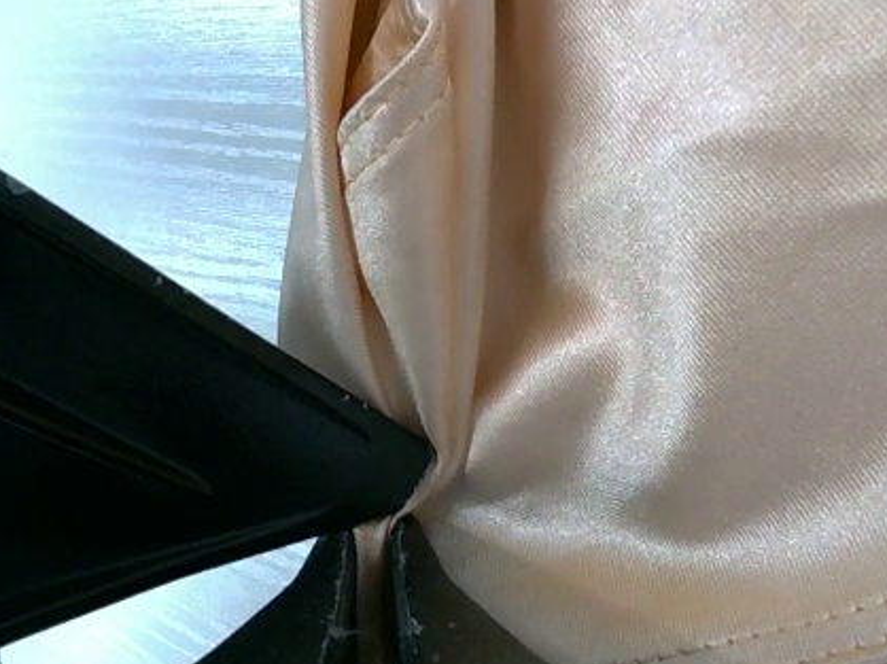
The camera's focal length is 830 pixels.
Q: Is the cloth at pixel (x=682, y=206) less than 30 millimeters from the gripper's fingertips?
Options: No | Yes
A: No
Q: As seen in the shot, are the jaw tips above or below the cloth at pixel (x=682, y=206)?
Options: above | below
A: below
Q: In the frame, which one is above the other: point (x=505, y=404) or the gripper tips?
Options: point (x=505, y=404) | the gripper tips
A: point (x=505, y=404)
